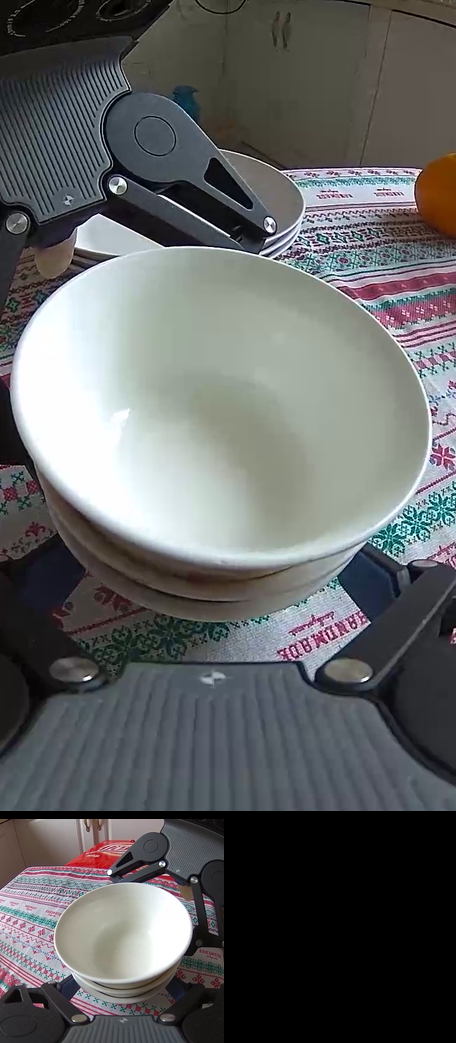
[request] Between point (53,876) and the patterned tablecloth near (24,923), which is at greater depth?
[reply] Point (53,876).
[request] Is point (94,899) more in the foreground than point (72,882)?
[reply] Yes.
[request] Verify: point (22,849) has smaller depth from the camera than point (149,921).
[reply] No.
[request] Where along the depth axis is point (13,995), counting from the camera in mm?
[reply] Roughly 75 mm.
